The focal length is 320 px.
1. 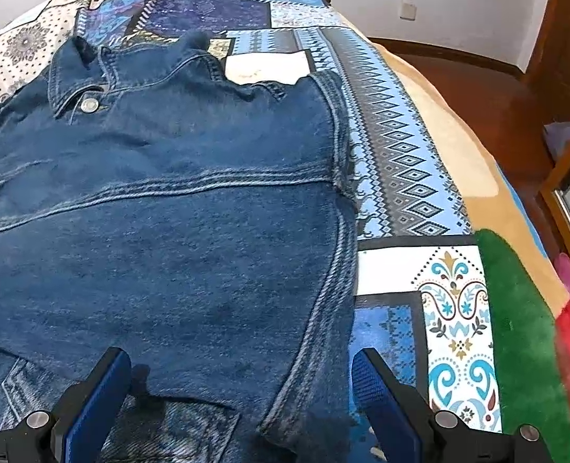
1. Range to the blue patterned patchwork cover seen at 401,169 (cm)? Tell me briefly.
About 20.9 cm from the camera.
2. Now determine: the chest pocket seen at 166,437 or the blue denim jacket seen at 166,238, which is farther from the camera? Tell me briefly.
Looks like the blue denim jacket.
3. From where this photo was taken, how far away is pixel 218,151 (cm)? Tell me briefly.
18.1 cm or so.
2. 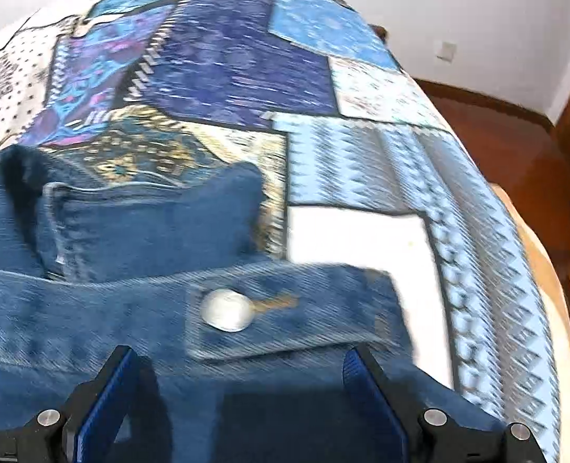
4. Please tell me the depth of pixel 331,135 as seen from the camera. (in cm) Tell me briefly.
The depth is 29.1 cm.
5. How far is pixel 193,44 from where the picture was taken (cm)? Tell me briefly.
Pixel 193,44 sits about 31.9 cm away.
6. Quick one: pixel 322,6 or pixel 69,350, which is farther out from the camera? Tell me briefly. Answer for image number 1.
The more distant is pixel 322,6.
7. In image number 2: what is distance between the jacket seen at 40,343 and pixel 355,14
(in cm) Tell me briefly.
I get 66.1 cm.
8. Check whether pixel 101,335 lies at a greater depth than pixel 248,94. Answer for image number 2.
No
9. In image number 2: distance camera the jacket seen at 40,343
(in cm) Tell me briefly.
Approximately 9.5 cm.
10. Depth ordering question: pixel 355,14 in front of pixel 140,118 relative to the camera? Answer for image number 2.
No
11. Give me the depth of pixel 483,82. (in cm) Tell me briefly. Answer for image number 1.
Depth: 138.9 cm.
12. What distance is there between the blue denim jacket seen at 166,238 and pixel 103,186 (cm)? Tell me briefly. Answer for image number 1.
6.2 cm or so.
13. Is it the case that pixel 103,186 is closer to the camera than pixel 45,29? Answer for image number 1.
Yes
